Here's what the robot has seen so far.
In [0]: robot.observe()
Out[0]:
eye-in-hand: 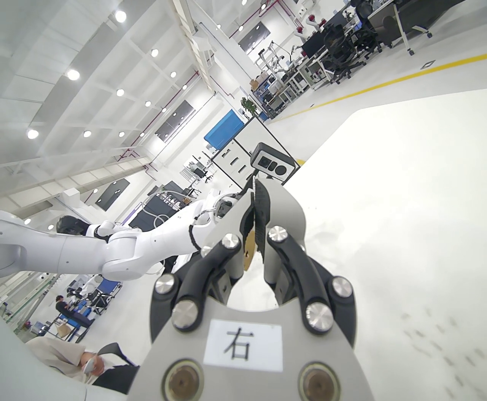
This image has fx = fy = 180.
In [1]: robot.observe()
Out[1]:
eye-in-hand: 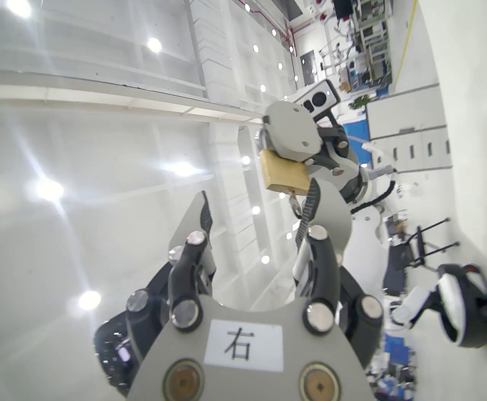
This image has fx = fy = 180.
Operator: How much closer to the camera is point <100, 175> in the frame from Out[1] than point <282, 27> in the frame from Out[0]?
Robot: 2.90 m.
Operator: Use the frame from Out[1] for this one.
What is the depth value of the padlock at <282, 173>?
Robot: 0.16 m.
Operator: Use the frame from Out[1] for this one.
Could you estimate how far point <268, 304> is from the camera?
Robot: 4.56 m.
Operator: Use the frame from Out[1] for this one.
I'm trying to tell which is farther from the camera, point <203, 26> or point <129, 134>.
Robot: Point <203, 26>.
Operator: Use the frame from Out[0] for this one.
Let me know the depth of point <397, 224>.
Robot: 0.24 m.
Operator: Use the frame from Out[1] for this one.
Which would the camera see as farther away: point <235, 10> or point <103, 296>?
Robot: Point <235, 10>.
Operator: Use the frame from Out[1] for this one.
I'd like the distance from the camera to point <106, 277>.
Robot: 2.30 m.
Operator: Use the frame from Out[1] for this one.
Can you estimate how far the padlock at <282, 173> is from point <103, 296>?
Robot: 3.17 m.
